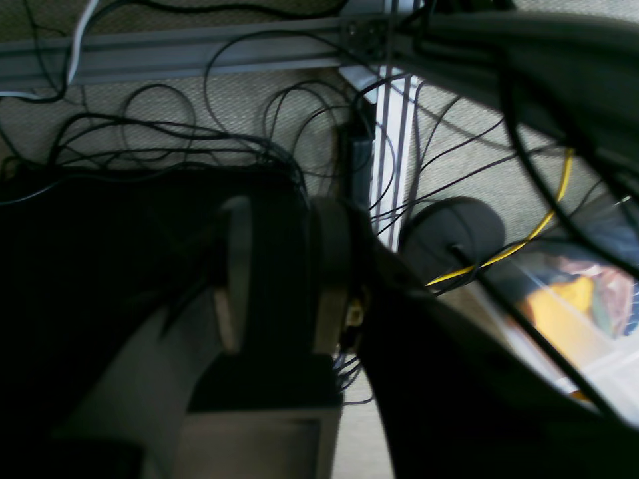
From this vantage point, how far off is the surface at (x=40, y=87)?
A) 0.517 m B) 0.976 m C) 0.274 m
A
Does the camera see the surface at (x=254, y=52) from a shorter distance than the surface at (x=337, y=108)?
A) Yes B) No
A
Guess how far the surface at (x=527, y=289) is from the lens.
A) 1.414 m B) 2.473 m C) 0.809 m D) 0.463 m
C
Going by depth from the camera, is the surface at (x=62, y=165) the nearer one relative to the surface at (x=544, y=111)?
A) No B) Yes
A
For the log: distance between the surface at (x=254, y=52) and the surface at (x=323, y=118)?
A) 0.087 m B) 0.153 m C) 0.049 m D) 0.028 m
B
Quick one: depth of the surface at (x=323, y=118)?
A) 0.417 m B) 0.614 m
B
